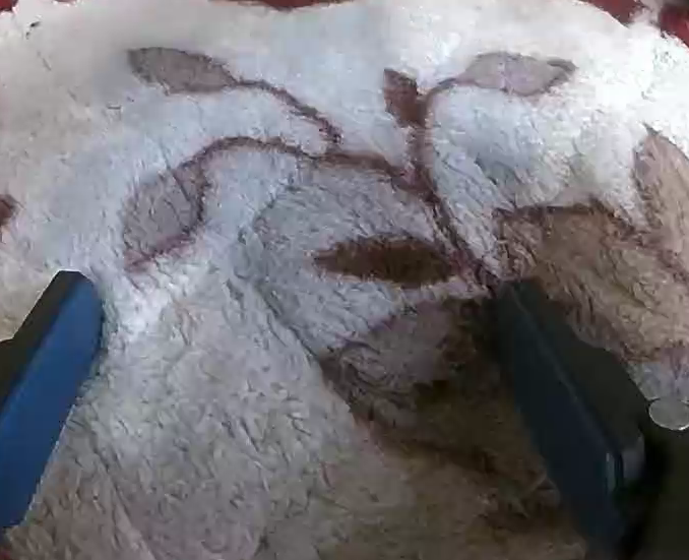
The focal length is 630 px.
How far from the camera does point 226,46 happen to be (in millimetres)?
157

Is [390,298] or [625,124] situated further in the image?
[625,124]

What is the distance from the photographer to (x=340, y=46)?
157 mm

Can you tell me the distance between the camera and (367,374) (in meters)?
0.112

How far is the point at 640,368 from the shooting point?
0.110 meters

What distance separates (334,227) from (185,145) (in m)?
0.040

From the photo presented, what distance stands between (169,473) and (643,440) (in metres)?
0.074

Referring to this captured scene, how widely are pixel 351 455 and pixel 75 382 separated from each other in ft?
0.157

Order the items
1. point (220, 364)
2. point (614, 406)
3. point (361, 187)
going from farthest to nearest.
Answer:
point (361, 187) > point (220, 364) > point (614, 406)

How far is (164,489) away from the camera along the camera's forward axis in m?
0.100

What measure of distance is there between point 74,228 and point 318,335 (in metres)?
0.055

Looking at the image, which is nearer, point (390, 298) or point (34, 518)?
point (34, 518)

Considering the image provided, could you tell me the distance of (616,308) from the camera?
0.381 feet

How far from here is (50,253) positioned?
118 mm

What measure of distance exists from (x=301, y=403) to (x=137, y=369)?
0.099ft

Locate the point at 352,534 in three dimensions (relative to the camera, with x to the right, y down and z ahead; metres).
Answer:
(0.002, 0.043, 0.098)

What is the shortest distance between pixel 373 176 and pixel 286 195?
1.9 centimetres

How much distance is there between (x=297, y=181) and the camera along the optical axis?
133 mm

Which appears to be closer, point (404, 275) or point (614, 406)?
point (614, 406)

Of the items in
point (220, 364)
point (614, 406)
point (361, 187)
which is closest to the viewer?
point (614, 406)

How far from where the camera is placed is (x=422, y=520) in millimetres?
100

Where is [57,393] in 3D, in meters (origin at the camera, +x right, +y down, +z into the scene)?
(-0.045, 0.020, 0.093)

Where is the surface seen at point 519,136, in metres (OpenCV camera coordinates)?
(0.040, -0.031, 0.137)
